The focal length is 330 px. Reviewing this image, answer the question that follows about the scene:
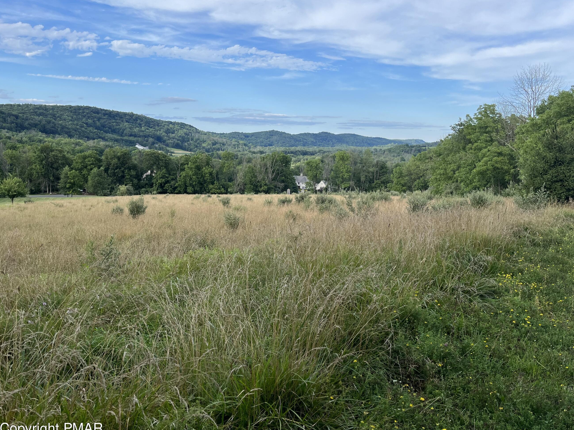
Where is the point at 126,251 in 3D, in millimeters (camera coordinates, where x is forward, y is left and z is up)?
(6781, 3283, -747)

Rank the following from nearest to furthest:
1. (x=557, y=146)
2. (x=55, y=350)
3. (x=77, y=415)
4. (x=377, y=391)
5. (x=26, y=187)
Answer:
(x=77, y=415) → (x=55, y=350) → (x=377, y=391) → (x=557, y=146) → (x=26, y=187)

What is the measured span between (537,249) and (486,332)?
4960mm

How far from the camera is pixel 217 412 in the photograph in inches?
95.3

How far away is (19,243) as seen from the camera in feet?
27.0

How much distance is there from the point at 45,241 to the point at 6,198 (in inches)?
1977

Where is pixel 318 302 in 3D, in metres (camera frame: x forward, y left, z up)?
(3.46, -0.33, -0.90)

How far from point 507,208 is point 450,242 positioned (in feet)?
20.6

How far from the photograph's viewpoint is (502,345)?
3.80m

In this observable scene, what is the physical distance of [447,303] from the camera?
469 cm

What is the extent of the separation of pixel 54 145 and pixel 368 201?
80217mm

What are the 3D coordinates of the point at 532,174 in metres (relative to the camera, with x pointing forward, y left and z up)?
(16.85, -12.56, 2.10)

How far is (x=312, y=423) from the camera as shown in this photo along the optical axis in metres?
2.58

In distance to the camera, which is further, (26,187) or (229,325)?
(26,187)

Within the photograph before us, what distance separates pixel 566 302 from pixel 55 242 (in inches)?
430

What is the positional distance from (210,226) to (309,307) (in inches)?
321

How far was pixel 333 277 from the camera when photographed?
14.5 feet

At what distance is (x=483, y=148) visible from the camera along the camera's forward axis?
130ft

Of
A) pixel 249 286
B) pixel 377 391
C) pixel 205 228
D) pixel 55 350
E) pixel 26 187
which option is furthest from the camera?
pixel 26 187

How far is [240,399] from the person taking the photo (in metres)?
2.43

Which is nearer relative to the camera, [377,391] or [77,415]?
[77,415]

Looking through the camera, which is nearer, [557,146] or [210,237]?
[210,237]

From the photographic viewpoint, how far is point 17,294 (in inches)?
154
